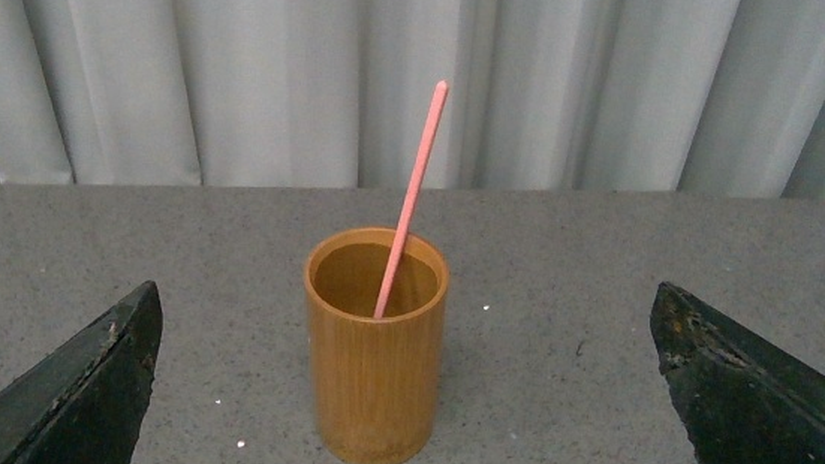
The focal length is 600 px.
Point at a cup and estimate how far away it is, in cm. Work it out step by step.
Pixel: (373, 365)
Edges: (310, 348), (440, 348)
Span in pixels = 440 − 310 = 130 px
Real span ≈ 7.5 cm
Depth = focal length × real span ÷ span in pixels = 600 × 7.5 ÷ 130 = 34.6 cm
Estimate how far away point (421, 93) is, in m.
0.616
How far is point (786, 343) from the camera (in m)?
0.463
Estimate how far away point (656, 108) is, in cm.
63.3
